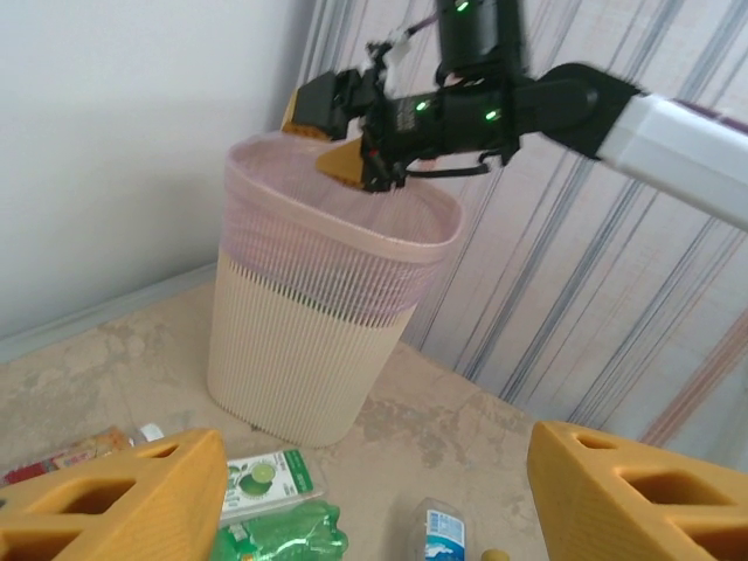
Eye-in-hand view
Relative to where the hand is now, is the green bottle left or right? Left, I think.
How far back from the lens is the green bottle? Estimated at 40.4cm.
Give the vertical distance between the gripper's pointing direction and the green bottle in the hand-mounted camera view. Moving 31.0cm down aligns it.
